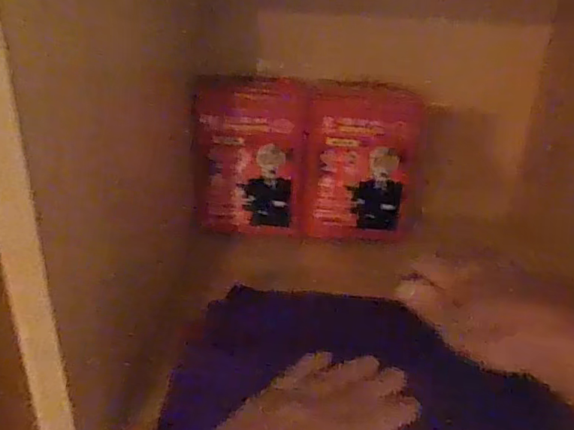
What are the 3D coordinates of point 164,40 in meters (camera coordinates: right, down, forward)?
(-0.128, -0.182, 0.556)

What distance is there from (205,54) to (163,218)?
191 millimetres

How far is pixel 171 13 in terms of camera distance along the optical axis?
21.62 inches

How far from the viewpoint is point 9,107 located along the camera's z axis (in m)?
0.236

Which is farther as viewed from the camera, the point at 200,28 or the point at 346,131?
the point at 346,131

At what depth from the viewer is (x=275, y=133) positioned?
650 millimetres

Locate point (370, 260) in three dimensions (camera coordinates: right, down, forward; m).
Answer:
(0.109, 0.059, 0.688)

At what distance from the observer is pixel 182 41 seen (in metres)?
0.571

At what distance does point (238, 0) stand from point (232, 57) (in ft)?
0.204

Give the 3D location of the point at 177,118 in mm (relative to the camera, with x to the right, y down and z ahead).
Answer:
(-123, -109, 598)

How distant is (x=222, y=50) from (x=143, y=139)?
13.6cm

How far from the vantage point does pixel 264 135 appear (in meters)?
0.649

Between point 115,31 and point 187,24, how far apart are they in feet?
0.282

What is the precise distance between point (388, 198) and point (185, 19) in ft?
1.058

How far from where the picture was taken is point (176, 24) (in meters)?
0.557

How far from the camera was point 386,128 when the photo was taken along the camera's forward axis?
654 millimetres

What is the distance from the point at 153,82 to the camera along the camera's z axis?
56.3 centimetres

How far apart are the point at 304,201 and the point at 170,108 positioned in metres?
0.202

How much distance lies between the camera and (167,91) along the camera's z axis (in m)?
0.580

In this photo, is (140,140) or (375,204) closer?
(140,140)

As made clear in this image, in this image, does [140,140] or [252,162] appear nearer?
[140,140]
